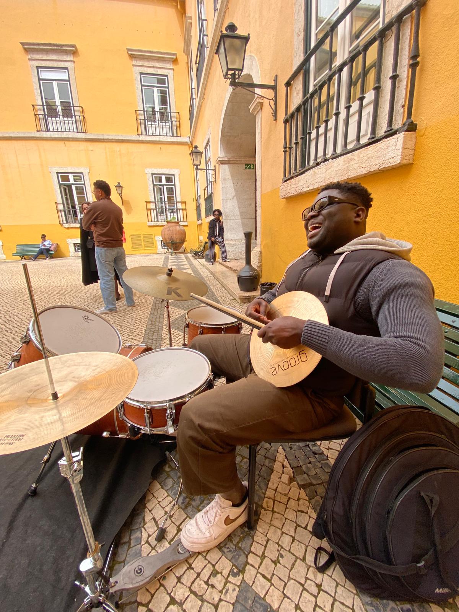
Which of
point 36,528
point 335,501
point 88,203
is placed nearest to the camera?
point 335,501

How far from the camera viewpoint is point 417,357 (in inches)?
34.1

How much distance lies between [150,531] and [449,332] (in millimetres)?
1859

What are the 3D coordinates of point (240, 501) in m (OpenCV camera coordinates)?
(0.06, 0.99, 1.34)

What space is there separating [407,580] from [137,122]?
17553 mm

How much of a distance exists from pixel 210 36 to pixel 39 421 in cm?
1007

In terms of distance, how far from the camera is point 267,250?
15.0 ft

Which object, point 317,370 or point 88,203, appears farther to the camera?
point 88,203

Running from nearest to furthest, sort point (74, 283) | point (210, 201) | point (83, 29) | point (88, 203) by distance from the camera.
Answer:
point (88, 203), point (74, 283), point (210, 201), point (83, 29)

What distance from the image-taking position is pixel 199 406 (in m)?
1.17

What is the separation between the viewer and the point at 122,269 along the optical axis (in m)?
4.46

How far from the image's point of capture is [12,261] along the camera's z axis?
12.4 metres

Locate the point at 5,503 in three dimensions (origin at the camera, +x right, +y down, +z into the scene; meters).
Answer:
(-1.24, 1.10, 1.48)

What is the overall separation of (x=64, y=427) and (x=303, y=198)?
3.21 metres

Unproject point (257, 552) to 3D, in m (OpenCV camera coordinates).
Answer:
(0.13, 1.17, 1.26)

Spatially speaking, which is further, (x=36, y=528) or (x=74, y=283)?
(x=74, y=283)

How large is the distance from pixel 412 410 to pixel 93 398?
46.6 inches

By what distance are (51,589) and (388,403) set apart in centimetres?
181

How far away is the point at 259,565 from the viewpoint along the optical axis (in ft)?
3.98

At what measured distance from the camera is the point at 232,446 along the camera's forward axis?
120 centimetres

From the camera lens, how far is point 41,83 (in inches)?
512

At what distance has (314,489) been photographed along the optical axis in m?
1.56
